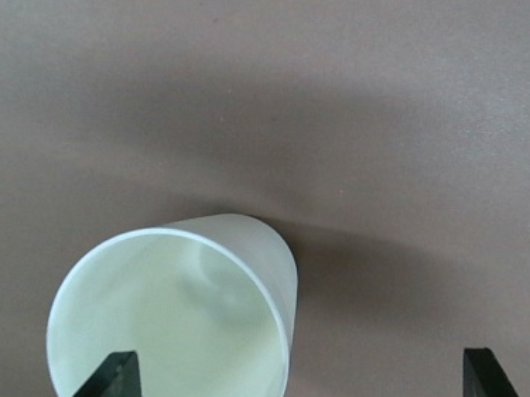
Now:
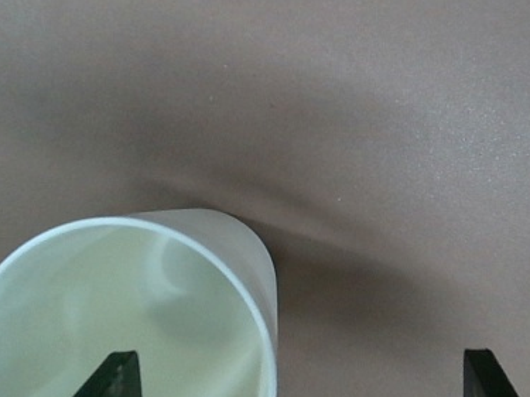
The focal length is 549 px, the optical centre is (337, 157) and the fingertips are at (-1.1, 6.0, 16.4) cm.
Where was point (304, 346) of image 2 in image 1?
[328, 321]
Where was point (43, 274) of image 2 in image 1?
[103, 280]
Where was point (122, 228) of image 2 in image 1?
[161, 236]
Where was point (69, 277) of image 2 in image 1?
[124, 280]
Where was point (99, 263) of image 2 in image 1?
[146, 268]
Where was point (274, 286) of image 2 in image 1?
[294, 275]
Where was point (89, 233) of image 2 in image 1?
[136, 243]
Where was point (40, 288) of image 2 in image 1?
[102, 292]
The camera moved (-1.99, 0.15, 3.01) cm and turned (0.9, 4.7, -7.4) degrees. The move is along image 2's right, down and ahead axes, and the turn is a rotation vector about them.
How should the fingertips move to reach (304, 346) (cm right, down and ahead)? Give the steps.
Same point in image 1: (328, 321)
Lens distortion: small
With the camera's turn undone = (328, 321) rotated by (-0.9, -4.7, 7.4) degrees = (261, 326)
Shift in x = 261 - 304 = -43 px
Pixels from centre = 261 - 337 = -76 px
Depth = (focal length * move right - pixels from centre * move ahead) / shift = (549 * (-1.99) - (-76) * 3.01) / (-43) = (-1092.51 - (-228.76)) / (-43) = -863.75 / (-43) = 20.1 cm
Right of the camera = (x - centre x) * depth / focal length = (304 - 337) * 20.1 / 549 = -1.2 cm
Down from the camera = (y - centre y) * depth / focal length = (346 - 157) * 20.1 / 549 = 6.9 cm
From the fingertips = (right, down, depth) - fingertips = (-1.2, 6.9, 20.1) - (-1.1, 6.0, 16.4) = (-0.1, 0.9, 3.7) cm
Between the fingers? no
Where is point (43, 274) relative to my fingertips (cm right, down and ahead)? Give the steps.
Same point in image 1: (103, 280)
Lens distortion: small, but the parallax is too slight for a reliable depth
Depth ~ 14.7 cm
Right of the camera = (x - centre x) * depth / focal length = (43 - 337) * 14.7 / 549 = -7.9 cm
Down from the camera = (y - centre y) * depth / focal length = (274 - 157) * 14.7 / 549 = 3.1 cm
From the fingertips = (right, down, depth) - fingertips = (-7.9, 3.1, 14.7) - (-1.1, 6.0, 16.4) = (-6.8, -2.9, -1.7) cm
Between the fingers? no
